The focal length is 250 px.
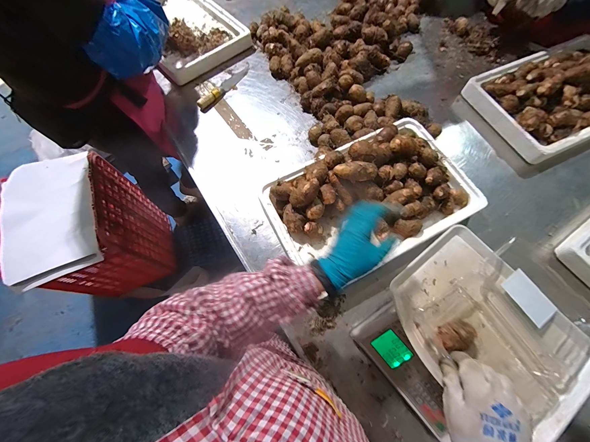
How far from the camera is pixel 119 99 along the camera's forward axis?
63.4 centimetres

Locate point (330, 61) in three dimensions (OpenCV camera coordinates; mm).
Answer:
(105, -469, 730)

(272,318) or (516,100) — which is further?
(516,100)

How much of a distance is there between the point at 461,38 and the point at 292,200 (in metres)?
0.882

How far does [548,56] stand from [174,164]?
1.672m

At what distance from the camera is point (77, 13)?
2.395ft

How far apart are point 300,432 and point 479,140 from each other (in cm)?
82.3

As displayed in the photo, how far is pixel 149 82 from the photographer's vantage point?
2.223 ft

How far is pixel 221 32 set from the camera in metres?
0.857

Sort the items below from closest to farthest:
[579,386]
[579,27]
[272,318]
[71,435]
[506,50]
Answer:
[71,435]
[272,318]
[579,386]
[579,27]
[506,50]

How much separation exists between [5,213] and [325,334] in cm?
108.8

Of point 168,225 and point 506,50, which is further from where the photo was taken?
point 168,225

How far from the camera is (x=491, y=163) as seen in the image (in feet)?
2.197

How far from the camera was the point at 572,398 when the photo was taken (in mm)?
374

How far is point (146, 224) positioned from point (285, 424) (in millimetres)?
1174

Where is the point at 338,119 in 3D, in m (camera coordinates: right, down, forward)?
(0.123, -0.285, 0.696)

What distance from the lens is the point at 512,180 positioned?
0.652m

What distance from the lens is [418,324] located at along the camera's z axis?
1.361ft

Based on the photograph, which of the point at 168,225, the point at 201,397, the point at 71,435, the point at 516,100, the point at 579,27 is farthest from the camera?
the point at 168,225

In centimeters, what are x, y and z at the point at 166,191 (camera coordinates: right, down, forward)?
(-71.7, -16.4, 137.8)

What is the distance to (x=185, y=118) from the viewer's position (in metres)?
0.755

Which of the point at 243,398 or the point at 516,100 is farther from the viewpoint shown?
the point at 516,100

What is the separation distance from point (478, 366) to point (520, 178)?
1.924 ft
